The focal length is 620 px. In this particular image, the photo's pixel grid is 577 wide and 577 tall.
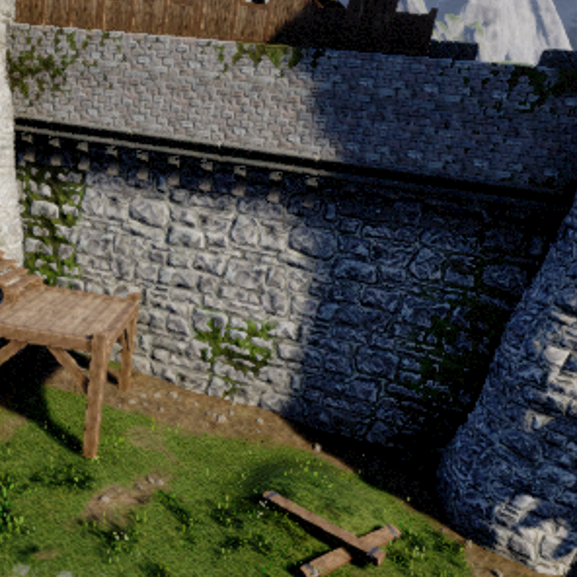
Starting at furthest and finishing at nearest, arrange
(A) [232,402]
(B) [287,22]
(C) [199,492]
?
(A) [232,402]
(B) [287,22]
(C) [199,492]

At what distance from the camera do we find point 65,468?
13.6 m

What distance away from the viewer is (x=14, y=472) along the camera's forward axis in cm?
1349

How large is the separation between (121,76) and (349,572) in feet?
46.3

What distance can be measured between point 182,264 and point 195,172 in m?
2.69

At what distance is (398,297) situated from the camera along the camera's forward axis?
57.8ft

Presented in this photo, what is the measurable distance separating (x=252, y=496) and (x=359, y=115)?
9.72m

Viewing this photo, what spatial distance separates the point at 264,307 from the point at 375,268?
328 centimetres

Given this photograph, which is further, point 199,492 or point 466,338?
point 466,338

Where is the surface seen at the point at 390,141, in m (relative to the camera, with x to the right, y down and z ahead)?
(2.32, -3.51, 16.54)

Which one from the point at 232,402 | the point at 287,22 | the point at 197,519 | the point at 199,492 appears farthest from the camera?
the point at 232,402

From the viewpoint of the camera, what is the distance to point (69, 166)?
19.1 meters

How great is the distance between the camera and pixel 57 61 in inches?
709

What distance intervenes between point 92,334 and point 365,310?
7.69 m

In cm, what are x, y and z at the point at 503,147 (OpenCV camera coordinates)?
(476, -315, 1607)

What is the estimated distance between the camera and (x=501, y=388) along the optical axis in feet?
50.6

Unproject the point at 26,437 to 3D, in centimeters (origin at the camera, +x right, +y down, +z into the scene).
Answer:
(-676, 383, 1485)

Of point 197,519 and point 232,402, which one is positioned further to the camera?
point 232,402

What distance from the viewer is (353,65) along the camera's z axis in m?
16.4

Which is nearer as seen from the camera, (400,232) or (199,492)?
(199,492)

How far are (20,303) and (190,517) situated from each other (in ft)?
23.7

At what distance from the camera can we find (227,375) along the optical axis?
19113 millimetres

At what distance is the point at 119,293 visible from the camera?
19432 millimetres
